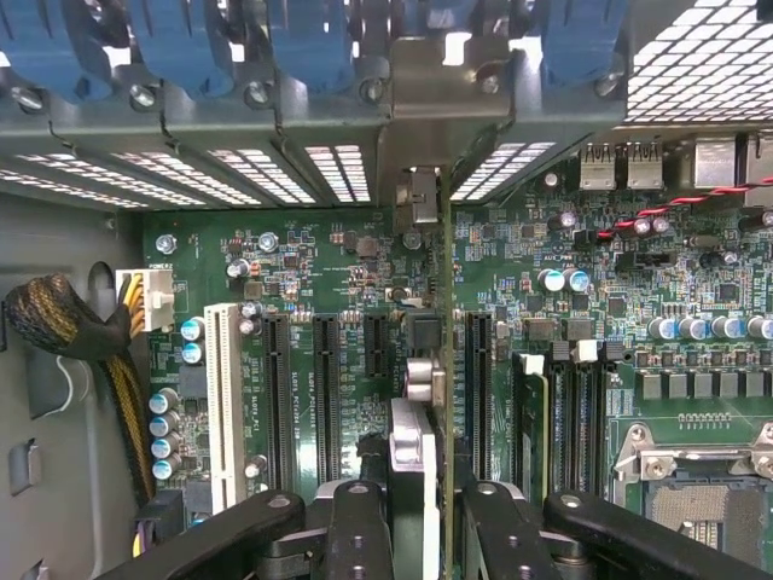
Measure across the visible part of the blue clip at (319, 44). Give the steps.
Physical size ~ 1.2 cm
Edge pixels: (273, 48), (350, 42)
Apparent size = sqrt((350 - 273)**2 + (48 - 42)**2) = 77 px
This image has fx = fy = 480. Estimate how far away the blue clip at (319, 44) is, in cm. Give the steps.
Distance = focal length * physical size / apparent size = 480 * 1.2 / 77 = 7.5 cm
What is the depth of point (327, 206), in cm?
18.8
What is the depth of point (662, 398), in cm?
19.3
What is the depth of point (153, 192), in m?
0.149
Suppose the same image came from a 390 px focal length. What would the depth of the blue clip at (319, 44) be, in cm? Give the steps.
Distance = focal length * physical size / apparent size = 390 * 1.2 / 77 = 6.1 cm
